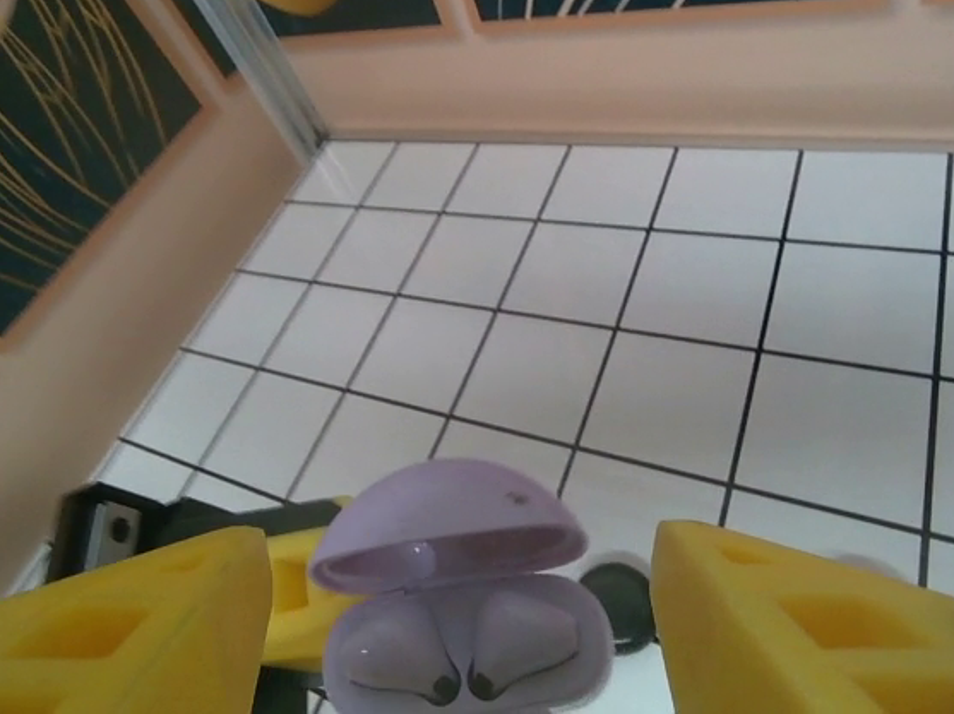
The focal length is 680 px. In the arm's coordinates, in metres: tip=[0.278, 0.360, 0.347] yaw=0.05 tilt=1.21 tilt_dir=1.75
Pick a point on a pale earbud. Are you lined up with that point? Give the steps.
Pale earbud: pixel (526, 637)
Spot straight below the gripper: (506, 609)
Gap right in the image ≈ 0.003 m
Gap up in the image ≈ -0.004 m
Image right, in the arm's axes = (cos(yaw), sin(yaw)) = (cos(0.05), sin(0.05)) = (0.999, 0.050)
Image up, in the arm's axes = (-sin(yaw), cos(yaw)) = (-0.050, 0.999)
Move = gap right * image right + gap up * image up = 0.003 * (0.999, 0.050) + (-0.004) * (-0.050, 0.999) = (0.003, -0.004) m
New position = tip + move = (0.278, 0.360) + (0.003, -0.004) = (0.281, 0.356) m
Length of the move = sqrt(0.003^2 + (-0.004)^2) = 0.005 m
Lined up (within 0.02 m)? 0.005 < 0.02, so yes
